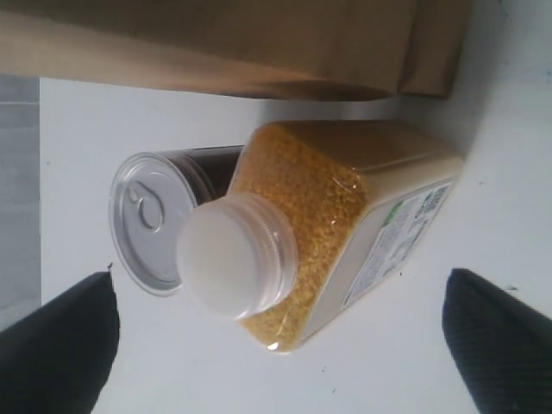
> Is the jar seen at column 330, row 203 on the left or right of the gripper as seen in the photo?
right
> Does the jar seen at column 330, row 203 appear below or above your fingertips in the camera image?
above
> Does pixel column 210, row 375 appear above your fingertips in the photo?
no
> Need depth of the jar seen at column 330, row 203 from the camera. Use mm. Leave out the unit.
141
